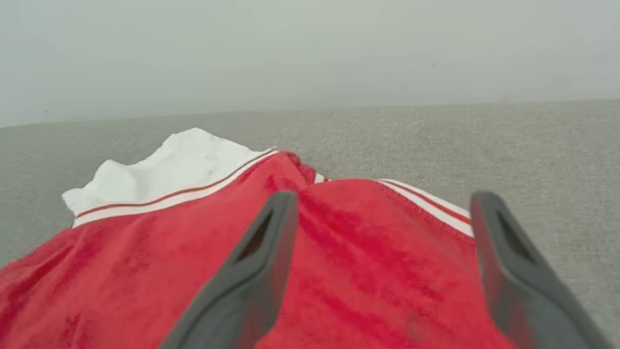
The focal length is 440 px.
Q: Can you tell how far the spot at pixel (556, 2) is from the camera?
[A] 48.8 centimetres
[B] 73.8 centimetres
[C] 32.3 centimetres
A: A
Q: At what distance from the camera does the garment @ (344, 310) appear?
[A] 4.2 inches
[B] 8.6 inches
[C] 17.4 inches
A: B
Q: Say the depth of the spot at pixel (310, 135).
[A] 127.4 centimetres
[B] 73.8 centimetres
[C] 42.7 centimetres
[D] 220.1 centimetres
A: C
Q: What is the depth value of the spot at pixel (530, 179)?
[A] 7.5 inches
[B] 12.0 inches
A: B
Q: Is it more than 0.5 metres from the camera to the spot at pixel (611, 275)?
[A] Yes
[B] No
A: B
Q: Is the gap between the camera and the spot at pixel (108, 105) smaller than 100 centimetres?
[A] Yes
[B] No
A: A
